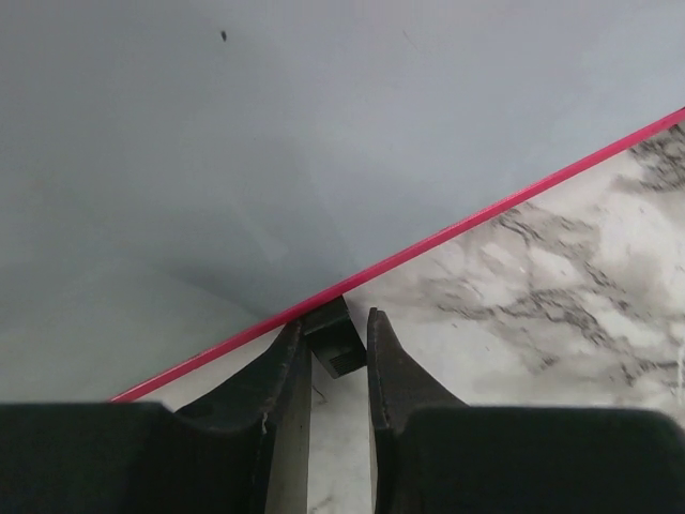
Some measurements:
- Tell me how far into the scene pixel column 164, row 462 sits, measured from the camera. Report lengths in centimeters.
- Around 4.0 centimeters
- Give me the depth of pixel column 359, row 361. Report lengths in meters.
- Around 0.145 meters
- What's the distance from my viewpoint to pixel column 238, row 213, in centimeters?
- Around 14.3 centimeters
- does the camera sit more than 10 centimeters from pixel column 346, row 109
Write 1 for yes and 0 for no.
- 1
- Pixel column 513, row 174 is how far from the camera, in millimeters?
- Around 153 millimeters
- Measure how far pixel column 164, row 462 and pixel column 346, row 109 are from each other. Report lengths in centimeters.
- Around 11.8 centimeters
